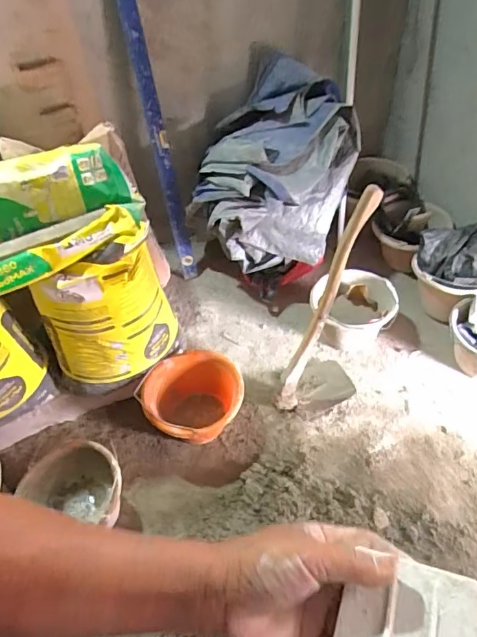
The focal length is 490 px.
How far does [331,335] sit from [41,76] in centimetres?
107.5

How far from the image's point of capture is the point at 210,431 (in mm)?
1250

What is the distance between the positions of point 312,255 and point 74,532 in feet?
4.20

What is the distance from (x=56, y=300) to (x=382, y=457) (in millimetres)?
907

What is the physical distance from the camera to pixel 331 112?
1.46 metres

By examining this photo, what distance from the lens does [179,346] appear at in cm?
139.9

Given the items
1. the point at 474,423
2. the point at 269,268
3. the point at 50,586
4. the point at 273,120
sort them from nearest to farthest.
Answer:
the point at 50,586 < the point at 474,423 < the point at 273,120 < the point at 269,268

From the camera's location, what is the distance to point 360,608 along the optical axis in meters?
0.34

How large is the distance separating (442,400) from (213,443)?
67.3 cm

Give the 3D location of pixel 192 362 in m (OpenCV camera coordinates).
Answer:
(-0.128, 0.123, 1.388)

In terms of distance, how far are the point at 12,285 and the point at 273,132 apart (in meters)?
0.89

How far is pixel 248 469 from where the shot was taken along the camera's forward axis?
4.230ft

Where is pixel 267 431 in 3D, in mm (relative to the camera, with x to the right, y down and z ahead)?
(80, 315, 1380)

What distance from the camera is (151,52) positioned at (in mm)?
1390

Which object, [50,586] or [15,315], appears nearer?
[50,586]

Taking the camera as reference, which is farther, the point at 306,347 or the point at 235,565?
the point at 306,347

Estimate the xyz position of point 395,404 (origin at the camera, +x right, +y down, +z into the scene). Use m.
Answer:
(0.451, 0.246, 1.419)

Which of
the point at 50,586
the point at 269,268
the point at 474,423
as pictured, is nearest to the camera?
the point at 50,586

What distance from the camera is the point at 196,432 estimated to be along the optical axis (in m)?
1.24

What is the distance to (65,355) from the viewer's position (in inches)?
48.97

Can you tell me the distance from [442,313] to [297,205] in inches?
24.88

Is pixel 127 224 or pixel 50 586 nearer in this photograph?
pixel 50 586

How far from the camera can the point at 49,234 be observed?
3.658 ft
